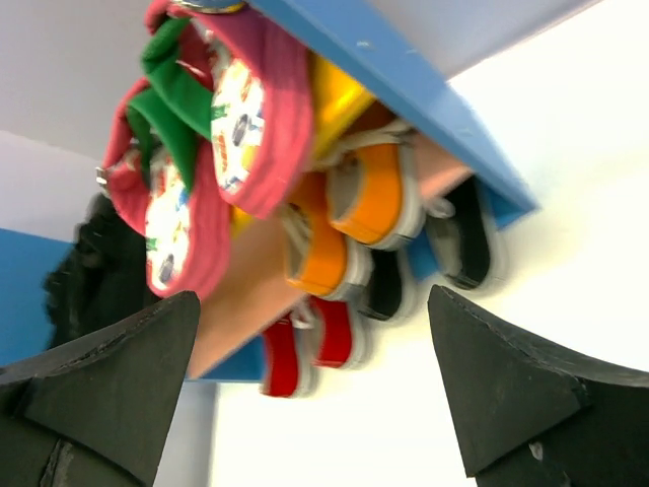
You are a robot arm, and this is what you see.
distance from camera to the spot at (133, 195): 34.9 centimetres.
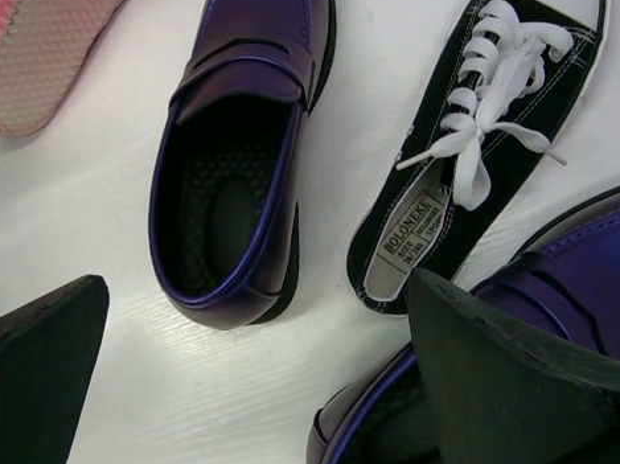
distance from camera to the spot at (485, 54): 27.7 centimetres.
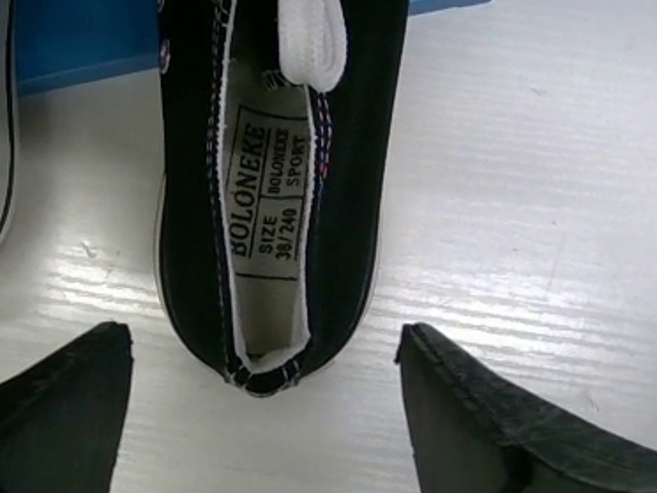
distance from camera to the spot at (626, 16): 24.9 centimetres.
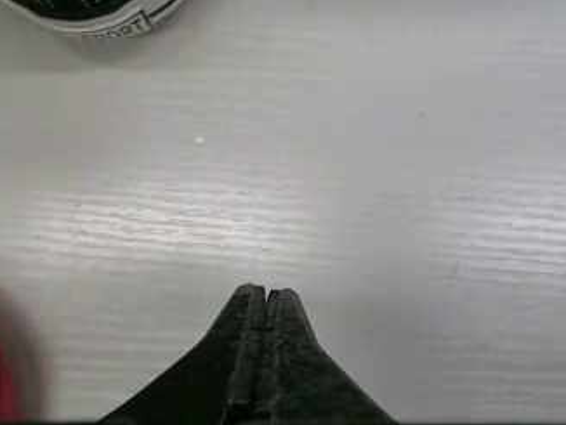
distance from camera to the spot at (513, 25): 20.4 centimetres.
